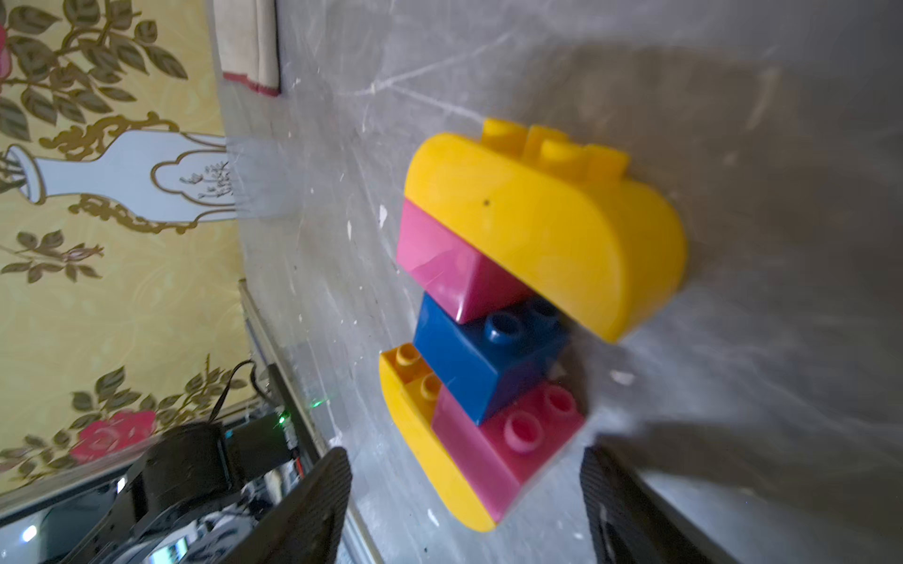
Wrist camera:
For the arm to point straight at the pink square located at [440, 255], its up/down shift in the gripper's own frame is 6.0 cm up.
Taken left-right from the claw, the pink square located at [440, 255] is located 0.6 cm to the left.
The forward offset of the pink square located at [440, 255] from the gripper's fingertips along the approach axis is 0.7 cm.
